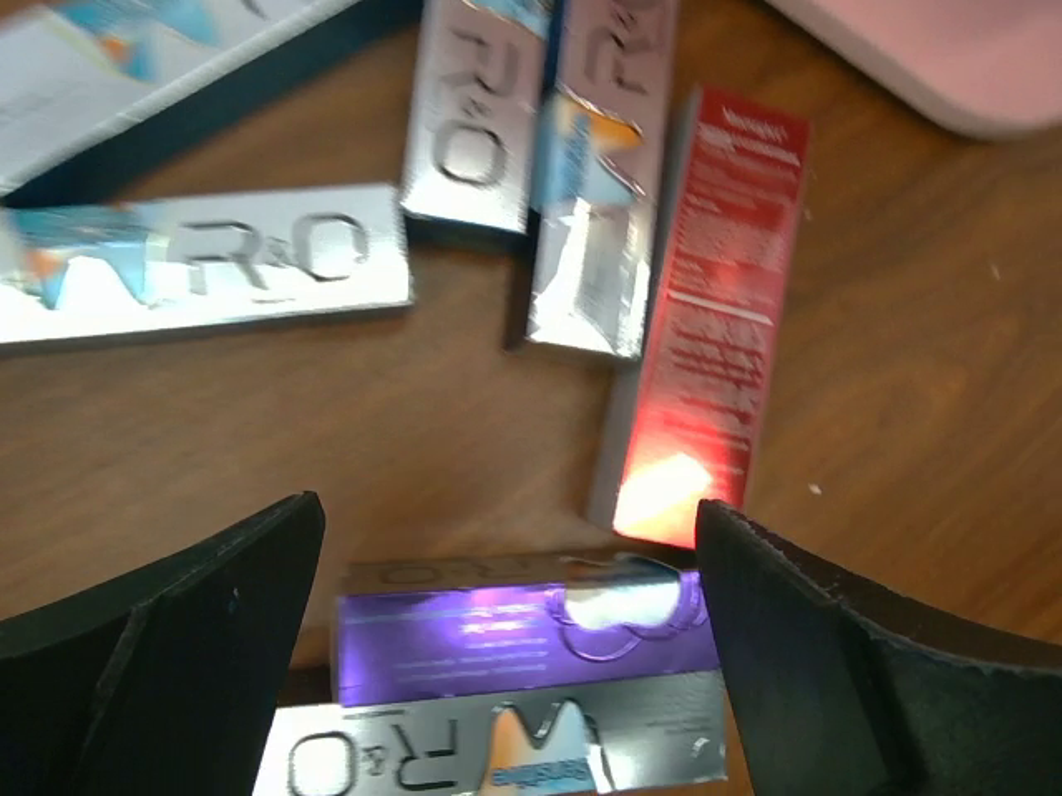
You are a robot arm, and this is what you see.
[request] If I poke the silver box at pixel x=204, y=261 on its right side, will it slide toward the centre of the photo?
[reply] no
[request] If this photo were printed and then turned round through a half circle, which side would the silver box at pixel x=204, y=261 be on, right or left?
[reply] right
